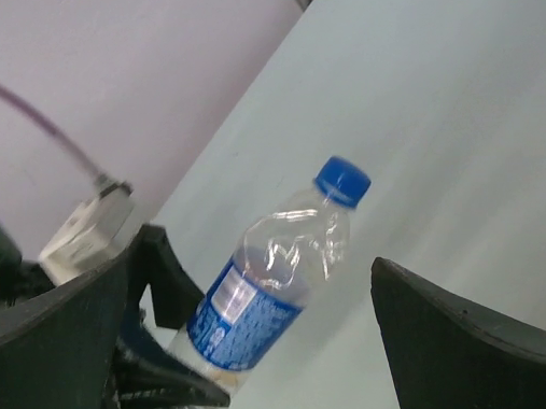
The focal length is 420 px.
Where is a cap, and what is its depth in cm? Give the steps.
Pixel: (340, 181)
Endpoints: (322, 168), (362, 195)
Apparent span = sqrt((362 - 322)**2 + (195 - 168)**2) = 48 px
Real span ~ 2.8 cm
Depth = focal length * real span / apparent span = 420 * 2.8 / 48 = 24.5 cm
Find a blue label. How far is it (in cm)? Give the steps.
Pixel: (238, 321)
Endpoints: (203, 299), (270, 346)
Apparent span = sqrt((270 - 203)**2 + (346 - 299)**2) = 82 px
Real span ~ 5.9 cm
Depth = focal length * real span / apparent span = 420 * 5.9 / 82 = 30.2 cm
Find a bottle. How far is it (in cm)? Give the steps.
Pixel: (291, 251)
Endpoints: (240, 241), (308, 296)
Apparent span = sqrt((308 - 240)**2 + (296 - 241)**2) = 87 px
Real span ~ 5.8 cm
Depth = focal length * real span / apparent span = 420 * 5.8 / 87 = 28.0 cm
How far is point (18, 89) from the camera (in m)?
0.677
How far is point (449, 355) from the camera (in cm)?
9.0
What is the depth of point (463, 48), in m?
0.547
